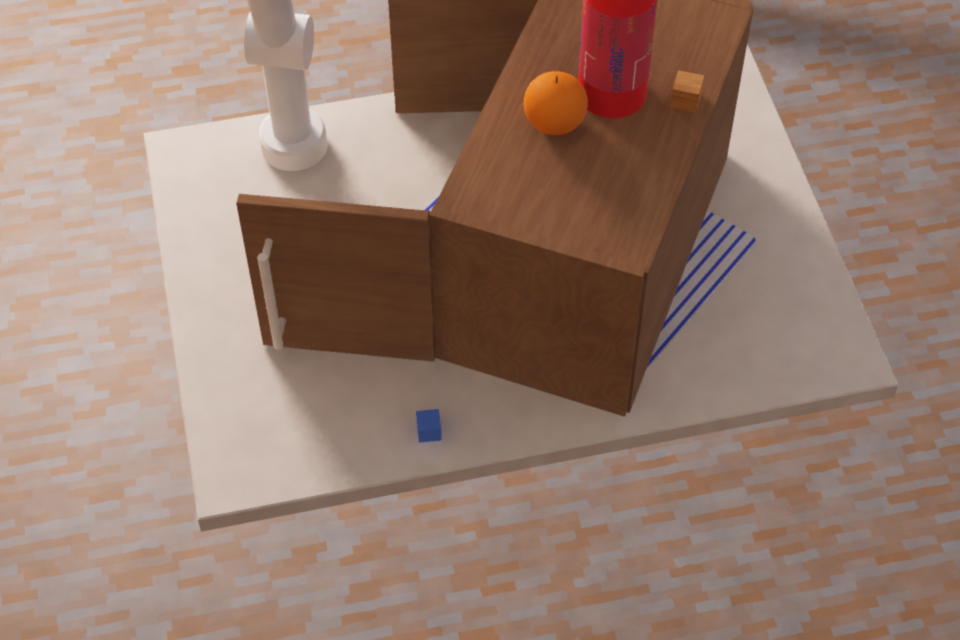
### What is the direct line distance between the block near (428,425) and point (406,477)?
6cm

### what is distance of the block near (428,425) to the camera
186cm

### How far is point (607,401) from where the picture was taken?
189cm

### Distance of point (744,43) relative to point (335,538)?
119cm

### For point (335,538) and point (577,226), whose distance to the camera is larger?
point (335,538)

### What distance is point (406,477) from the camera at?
186cm

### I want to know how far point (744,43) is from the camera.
193cm

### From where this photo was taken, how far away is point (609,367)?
183cm

